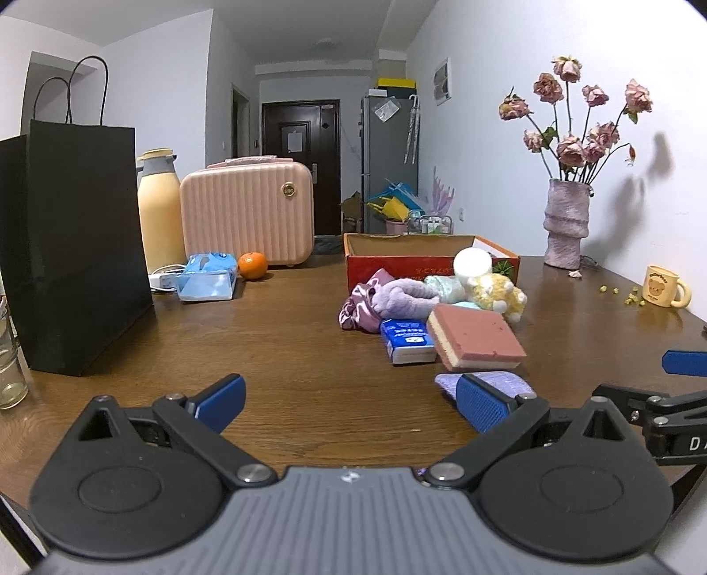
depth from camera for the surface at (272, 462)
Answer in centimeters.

22.9 centimeters.

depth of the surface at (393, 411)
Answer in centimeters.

29.1 centimeters.

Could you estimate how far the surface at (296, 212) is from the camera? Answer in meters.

0.681 meters.

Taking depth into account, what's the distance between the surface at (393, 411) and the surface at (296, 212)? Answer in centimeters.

50.7 centimeters.

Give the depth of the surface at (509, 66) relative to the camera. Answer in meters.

1.172 meters.

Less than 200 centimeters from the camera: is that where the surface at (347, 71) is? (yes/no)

No.

